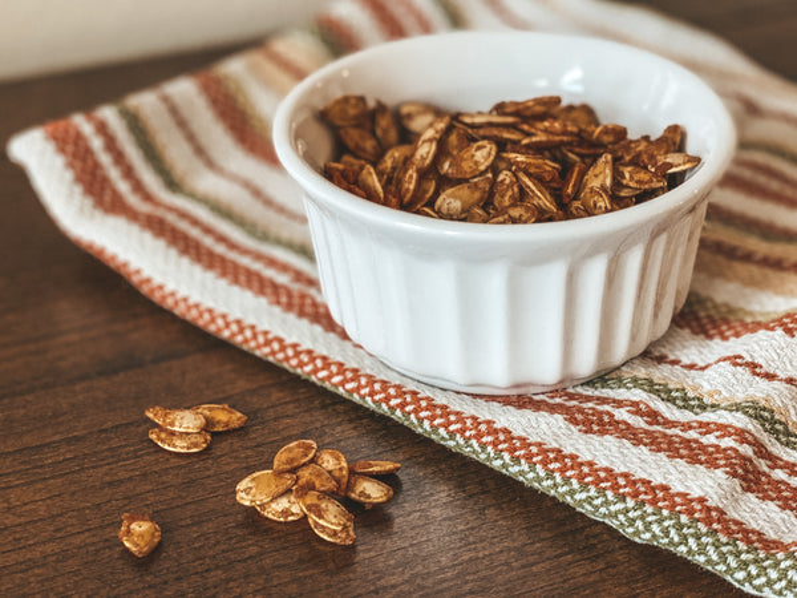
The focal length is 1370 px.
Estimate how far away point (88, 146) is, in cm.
42.5
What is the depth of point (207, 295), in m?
0.374
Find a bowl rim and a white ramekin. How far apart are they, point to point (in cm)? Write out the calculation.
Bowl rim: pixel (492, 230), depth: about 29.6 cm
White ramekin: pixel (505, 267), depth: about 30.4 cm
Gap in the image plane: about 0.9 cm
Depth gap = 30.4 - 29.6 = 0.8 cm
Total distance = sqrt(gap in the image plane^2 + depth gap^2) = sqrt(0.9^2 + 0.8^2) = 1.2 cm
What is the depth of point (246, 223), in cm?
41.5
